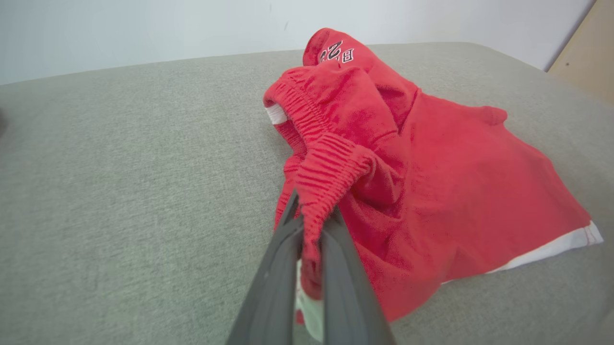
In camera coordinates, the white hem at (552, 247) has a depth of 0.167 meters.
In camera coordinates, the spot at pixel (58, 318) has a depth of 0.112 meters.
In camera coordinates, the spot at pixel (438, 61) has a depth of 0.375 meters.
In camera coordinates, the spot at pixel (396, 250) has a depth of 0.124 meters.
